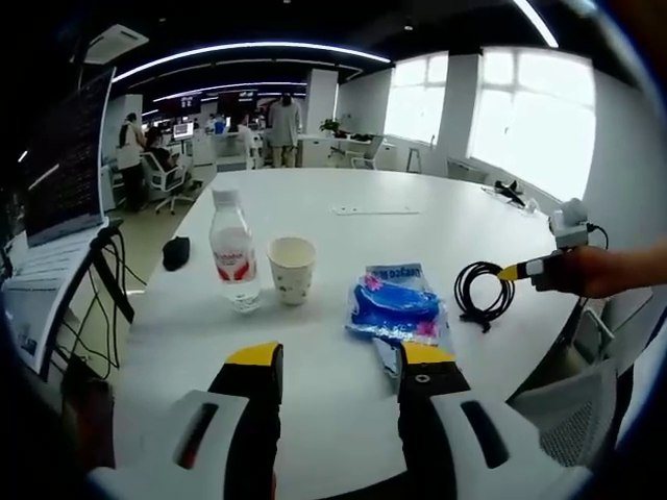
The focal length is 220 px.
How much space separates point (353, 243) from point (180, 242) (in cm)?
37.8

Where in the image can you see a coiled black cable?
[483,292]

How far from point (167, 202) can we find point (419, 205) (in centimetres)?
327.8

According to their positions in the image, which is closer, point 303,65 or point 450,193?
point 450,193

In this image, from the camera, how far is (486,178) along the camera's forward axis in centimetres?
234.4

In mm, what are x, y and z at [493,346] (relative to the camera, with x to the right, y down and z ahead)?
(244, 156, 261)

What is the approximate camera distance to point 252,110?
2.585m

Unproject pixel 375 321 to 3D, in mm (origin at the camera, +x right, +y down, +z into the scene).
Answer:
(48, 98, 280)

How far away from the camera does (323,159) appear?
3189 mm

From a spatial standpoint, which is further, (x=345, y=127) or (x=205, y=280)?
(x=345, y=127)

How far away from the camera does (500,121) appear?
1919 millimetres

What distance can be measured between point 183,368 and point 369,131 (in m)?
5.823

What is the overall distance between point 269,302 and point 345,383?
16.5cm

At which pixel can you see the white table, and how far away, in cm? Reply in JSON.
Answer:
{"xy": [344, 224], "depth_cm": 56.1}

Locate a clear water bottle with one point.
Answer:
(233, 255)

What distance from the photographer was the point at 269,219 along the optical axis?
0.548 meters

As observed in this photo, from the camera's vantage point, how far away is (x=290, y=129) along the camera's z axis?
2.448m

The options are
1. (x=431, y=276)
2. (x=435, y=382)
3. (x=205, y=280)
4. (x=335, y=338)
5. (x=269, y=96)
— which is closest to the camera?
(x=435, y=382)

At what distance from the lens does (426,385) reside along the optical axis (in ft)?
0.231

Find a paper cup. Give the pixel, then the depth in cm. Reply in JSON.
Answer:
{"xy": [292, 269], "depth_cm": 26.5}

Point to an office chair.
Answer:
(568, 417)

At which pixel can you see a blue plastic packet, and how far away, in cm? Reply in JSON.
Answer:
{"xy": [394, 304], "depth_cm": 30.6}

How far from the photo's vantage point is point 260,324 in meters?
0.276
